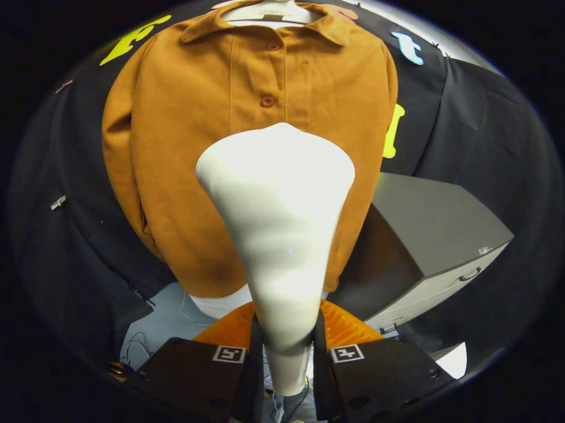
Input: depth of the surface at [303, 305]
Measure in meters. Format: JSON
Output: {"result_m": 0.095}
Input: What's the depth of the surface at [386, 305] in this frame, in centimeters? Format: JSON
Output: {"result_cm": 23.2}
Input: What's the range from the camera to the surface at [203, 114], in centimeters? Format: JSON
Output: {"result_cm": 18.1}
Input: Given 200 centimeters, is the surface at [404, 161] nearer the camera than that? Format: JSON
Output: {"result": true}
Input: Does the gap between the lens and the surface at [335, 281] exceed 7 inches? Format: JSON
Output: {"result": true}
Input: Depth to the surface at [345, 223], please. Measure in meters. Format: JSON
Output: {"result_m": 0.280}
